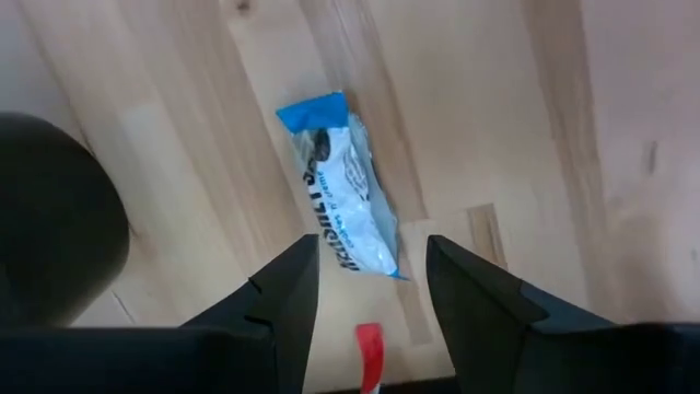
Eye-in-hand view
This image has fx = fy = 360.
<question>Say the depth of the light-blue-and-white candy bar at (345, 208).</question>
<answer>0.148m.</answer>
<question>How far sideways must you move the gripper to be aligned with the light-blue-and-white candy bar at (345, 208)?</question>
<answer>Left: 0.012m.</answer>
